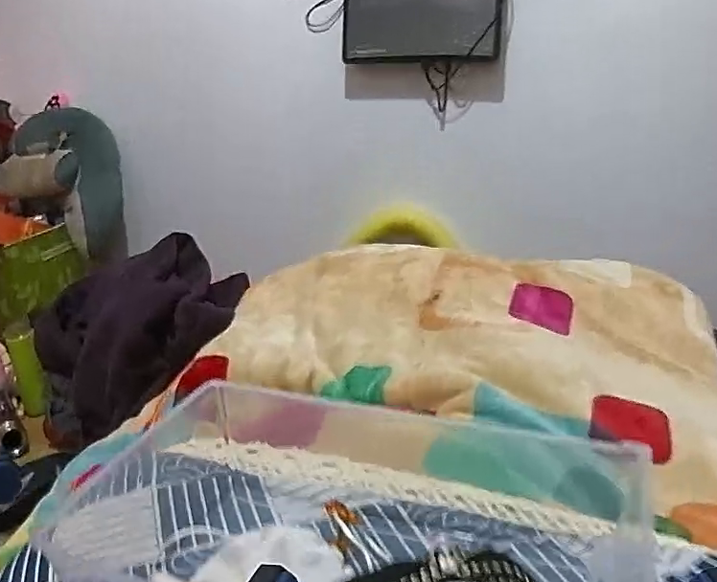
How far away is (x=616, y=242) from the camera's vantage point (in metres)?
1.464

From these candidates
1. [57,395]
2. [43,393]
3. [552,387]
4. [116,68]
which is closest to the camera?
[552,387]

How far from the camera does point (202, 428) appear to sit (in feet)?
1.119

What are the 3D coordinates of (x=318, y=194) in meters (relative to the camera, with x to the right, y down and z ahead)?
(-0.116, -0.270, 1.650)

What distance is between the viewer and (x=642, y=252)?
145.1cm

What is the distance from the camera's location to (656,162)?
1.372 metres

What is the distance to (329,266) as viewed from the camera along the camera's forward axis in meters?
0.894

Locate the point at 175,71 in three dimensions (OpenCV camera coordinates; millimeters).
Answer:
(-563, -671, 1639)

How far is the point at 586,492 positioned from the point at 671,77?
4.499 feet

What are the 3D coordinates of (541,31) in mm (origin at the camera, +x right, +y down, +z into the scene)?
(413, -680, 1356)

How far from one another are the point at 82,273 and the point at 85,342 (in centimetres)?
96.5

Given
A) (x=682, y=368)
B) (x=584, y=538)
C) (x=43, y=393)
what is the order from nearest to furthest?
(x=584, y=538)
(x=682, y=368)
(x=43, y=393)

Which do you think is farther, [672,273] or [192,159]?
[192,159]

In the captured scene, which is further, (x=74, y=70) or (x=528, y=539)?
(x=74, y=70)

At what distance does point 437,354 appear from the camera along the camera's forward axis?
2.215ft

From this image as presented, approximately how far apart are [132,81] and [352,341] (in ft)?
4.552

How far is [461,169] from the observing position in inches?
60.02

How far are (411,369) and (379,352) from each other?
0.077 metres

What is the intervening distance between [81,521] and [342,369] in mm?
473

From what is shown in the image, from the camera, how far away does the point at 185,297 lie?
0.832m

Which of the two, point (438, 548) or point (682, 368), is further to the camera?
point (682, 368)

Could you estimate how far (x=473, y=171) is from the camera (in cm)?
151.8

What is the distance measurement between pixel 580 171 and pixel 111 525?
1423 mm
